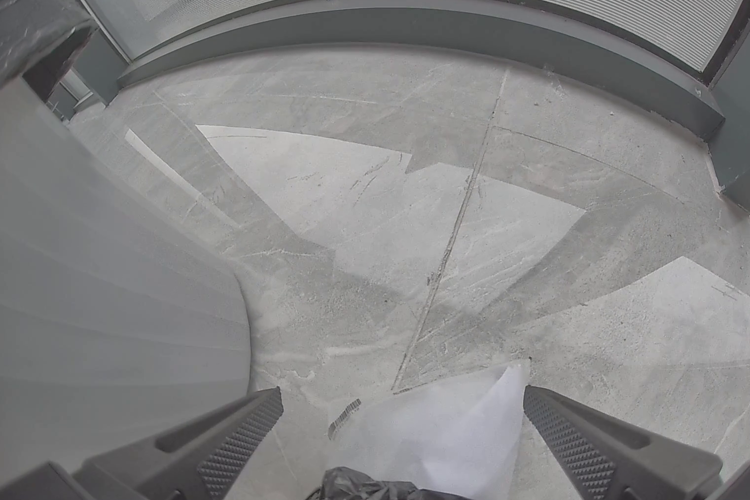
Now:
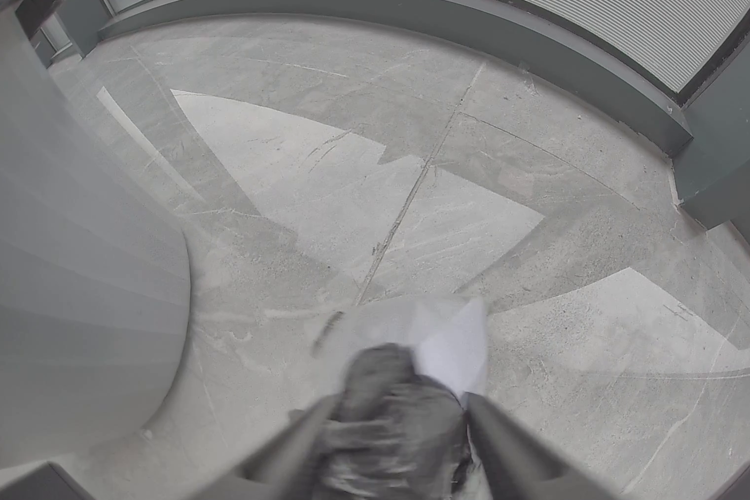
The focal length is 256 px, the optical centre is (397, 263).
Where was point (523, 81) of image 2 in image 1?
[550, 83]
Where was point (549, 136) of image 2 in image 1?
[585, 139]
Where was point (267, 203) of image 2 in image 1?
[316, 241]
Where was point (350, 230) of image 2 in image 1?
[403, 262]
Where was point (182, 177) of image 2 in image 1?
[227, 220]
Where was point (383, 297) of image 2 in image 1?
[443, 327]
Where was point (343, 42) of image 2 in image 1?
[364, 67]
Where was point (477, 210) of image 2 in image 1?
[525, 228]
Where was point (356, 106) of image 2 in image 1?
[390, 133]
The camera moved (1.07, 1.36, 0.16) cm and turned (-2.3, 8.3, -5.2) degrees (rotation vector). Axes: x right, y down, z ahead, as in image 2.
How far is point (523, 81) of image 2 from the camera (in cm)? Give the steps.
Match in image 1: (550, 83)
Lens distortion: too large to triangulate
Depth ≈ 24.1 cm
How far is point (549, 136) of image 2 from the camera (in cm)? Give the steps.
Match in image 1: (585, 139)
Lens distortion: too large to triangulate
Depth ≈ 21.4 cm
